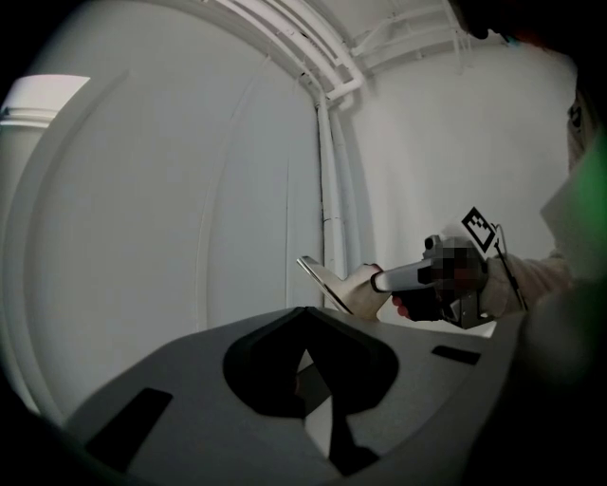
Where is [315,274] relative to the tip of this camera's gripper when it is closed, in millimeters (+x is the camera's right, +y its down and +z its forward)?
(7, -10, 73)

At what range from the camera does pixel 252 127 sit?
1.546 ft

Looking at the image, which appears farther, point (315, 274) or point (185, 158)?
point (185, 158)

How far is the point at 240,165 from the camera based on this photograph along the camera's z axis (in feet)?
1.396

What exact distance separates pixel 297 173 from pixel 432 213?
36.01 inches

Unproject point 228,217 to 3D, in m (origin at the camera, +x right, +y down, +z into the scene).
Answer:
(-0.219, -0.069, 0.382)

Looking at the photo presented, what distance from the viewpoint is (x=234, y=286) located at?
1.220ft

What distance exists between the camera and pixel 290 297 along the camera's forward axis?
20.46 inches

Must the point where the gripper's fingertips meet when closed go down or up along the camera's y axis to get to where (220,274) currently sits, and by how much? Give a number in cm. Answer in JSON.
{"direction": "down", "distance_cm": 3.6}

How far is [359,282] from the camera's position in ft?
0.591

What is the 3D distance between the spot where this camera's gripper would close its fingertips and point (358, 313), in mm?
92

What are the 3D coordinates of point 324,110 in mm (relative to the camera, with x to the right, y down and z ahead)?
(173, -1087, 934)

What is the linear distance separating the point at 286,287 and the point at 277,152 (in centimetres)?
56.5

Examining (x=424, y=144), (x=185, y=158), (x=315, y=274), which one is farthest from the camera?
(x=424, y=144)

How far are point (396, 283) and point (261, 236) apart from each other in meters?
0.406

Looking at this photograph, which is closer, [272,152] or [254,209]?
[254,209]

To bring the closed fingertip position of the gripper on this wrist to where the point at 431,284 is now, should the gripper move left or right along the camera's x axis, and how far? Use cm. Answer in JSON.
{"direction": "right", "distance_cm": 13.3}

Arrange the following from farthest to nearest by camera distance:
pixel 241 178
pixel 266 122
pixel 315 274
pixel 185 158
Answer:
pixel 266 122 → pixel 241 178 → pixel 185 158 → pixel 315 274

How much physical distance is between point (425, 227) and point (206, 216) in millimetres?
1167

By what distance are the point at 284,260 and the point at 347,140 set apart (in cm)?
141.7

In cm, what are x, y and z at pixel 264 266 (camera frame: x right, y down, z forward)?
(-13.0, 8.1, 45.4)

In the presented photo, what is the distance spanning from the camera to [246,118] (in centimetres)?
44.8

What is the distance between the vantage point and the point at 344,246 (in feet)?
2.234

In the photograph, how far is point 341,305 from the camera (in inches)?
6.72

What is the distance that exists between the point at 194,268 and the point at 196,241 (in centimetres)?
6.6

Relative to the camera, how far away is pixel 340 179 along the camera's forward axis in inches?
36.04
